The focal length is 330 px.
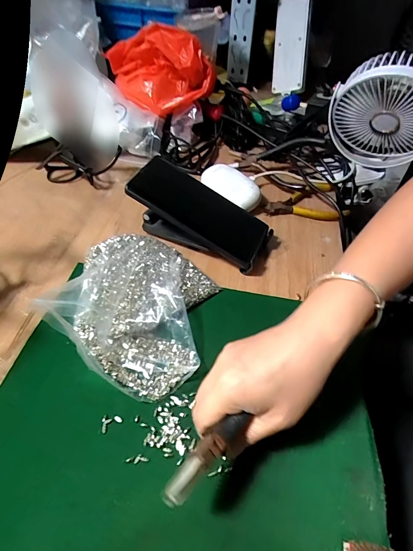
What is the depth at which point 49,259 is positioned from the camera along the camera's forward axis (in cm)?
39.0

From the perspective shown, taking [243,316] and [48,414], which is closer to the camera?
[48,414]

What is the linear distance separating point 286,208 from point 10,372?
1.223 feet

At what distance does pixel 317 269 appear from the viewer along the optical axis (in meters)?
0.391

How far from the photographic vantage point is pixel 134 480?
9.46 inches

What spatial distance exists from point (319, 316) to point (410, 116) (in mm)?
377

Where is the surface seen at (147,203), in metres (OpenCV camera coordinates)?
(-0.065, -0.079, 0.361)

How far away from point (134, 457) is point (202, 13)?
2.341 ft

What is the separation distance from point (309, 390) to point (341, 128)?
46.3cm

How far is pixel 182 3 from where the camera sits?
75.2 centimetres

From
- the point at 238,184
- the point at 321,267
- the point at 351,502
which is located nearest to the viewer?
the point at 351,502

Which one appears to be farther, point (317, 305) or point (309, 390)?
point (317, 305)

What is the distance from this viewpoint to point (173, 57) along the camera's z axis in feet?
1.624

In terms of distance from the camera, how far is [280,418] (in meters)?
0.217

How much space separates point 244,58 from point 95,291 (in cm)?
65.9

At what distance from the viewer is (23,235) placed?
1.354 feet

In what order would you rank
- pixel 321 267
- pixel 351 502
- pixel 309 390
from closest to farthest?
pixel 309 390, pixel 351 502, pixel 321 267

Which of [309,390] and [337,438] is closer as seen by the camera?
[309,390]

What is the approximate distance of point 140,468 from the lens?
246 millimetres

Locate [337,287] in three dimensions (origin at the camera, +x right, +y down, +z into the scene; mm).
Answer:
(97, 9, 243)

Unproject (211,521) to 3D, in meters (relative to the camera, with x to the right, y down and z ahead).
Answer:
(0.004, 0.169, 0.226)

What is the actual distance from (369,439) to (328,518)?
6.9 centimetres

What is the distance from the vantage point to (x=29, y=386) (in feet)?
0.932
